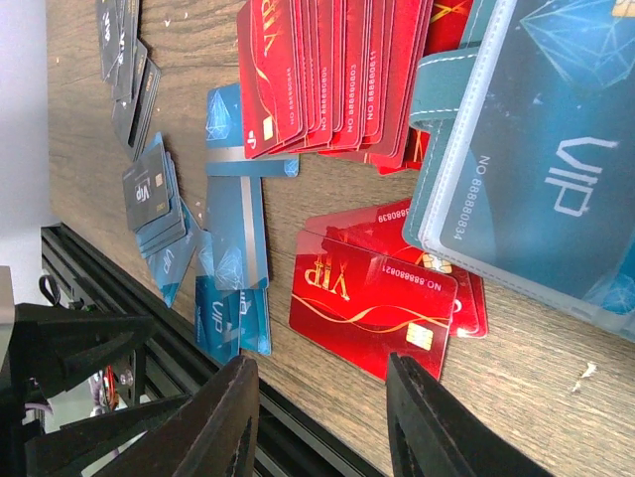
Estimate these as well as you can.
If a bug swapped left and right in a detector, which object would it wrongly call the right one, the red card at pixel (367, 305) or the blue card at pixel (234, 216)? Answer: The blue card
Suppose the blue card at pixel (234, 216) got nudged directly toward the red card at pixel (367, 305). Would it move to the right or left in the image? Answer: Right
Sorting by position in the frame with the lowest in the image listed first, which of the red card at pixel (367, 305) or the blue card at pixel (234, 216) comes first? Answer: The red card
